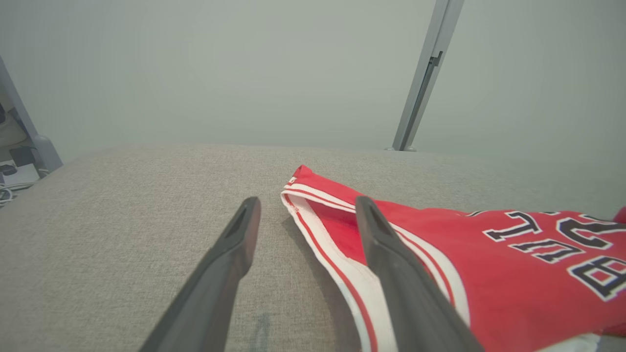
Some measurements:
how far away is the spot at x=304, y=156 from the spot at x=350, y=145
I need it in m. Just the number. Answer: 0.388
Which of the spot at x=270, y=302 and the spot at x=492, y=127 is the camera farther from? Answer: spot at x=492, y=127
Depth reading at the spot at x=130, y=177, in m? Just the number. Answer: 0.275
